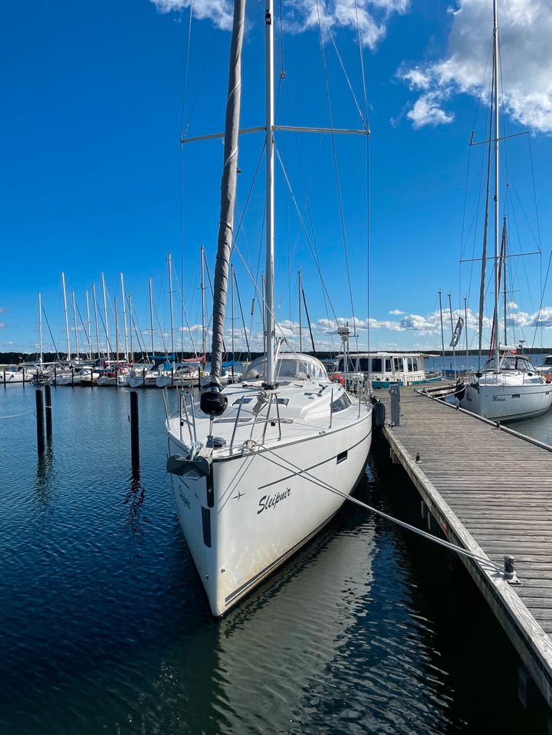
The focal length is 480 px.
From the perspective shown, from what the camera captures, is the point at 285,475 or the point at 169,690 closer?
the point at 169,690

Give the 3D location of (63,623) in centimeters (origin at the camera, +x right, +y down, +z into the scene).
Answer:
(-289, 348, 648)

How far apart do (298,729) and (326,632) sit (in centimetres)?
174

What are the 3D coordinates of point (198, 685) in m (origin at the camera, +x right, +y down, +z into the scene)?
(-0.84, 3.46, 5.19)

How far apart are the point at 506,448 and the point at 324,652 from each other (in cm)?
811

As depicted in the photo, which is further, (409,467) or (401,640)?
(409,467)

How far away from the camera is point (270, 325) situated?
8391 mm

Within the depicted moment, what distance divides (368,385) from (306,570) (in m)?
6.88

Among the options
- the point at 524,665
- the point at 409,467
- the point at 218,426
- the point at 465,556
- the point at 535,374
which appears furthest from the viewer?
the point at 535,374

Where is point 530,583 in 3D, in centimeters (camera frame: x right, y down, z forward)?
(260, 221, 488)

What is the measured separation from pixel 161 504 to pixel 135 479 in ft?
8.92

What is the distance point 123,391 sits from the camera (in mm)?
49438

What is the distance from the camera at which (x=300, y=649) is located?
19.1 ft

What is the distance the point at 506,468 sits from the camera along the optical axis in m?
9.80

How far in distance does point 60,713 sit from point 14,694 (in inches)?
27.1

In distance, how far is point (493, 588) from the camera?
188 inches

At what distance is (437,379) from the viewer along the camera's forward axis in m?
36.8

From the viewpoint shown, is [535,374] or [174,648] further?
[535,374]

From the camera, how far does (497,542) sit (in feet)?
19.6

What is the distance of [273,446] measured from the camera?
6.50 metres

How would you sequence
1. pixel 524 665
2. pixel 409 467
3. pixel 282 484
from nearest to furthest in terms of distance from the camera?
pixel 524 665
pixel 282 484
pixel 409 467

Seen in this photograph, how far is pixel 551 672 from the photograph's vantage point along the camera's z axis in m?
3.57

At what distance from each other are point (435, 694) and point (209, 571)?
2.85 meters
